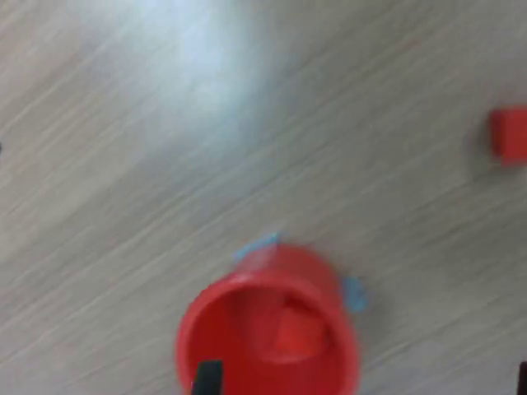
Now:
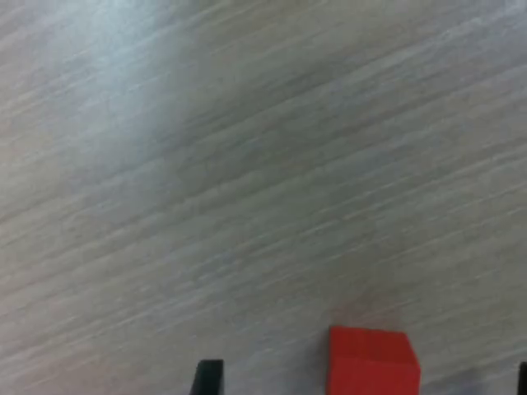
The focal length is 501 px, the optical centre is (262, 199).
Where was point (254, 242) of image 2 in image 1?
[435, 69]
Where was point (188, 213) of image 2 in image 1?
[390, 59]
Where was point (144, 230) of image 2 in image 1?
[363, 76]
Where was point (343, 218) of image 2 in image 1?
[491, 41]
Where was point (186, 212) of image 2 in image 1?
[389, 59]
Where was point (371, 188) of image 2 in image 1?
[507, 19]
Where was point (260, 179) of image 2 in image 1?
[435, 28]
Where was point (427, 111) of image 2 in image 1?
out of view
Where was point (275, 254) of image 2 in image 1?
[449, 74]
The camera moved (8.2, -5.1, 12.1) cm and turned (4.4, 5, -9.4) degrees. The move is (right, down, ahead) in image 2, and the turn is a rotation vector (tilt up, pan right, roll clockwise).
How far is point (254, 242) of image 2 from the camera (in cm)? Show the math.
Same point in image 1: (435, 69)
Lens distortion: small
Corrected for the turn = (435, 69) rotated by (-4.4, -5, 9.4) degrees = (400, 137)
Shift in x = 400 - 254 = 146 px
Pixels from centre = 400 - 262 = 138 px
Depth = (focal length * move right - pixels from centre * move ahead) / shift = (501 * 8.2 - 138 * 12.1) / 146 = (4108.2 - 1669.8) / 146 = 2438.4 / 146 = 16.7 cm
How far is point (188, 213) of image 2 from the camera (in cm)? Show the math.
Same point in image 1: (390, 59)
Lens distortion: small
Corrected for the turn = (390, 59) rotated by (-4.4, -5, 9.4) degrees = (360, 120)
Shift in x = 360 - 188 = 172 px
Pixels from centre = 360 - 262 = 98 px
Depth = (focal length * move right - pixels from centre * move ahead) / shift = (501 * 8.2 - 98 * 12.1) / 172 = (4108.2 - 1185.8) / 172 = 2922.4 / 172 = 17.0 cm
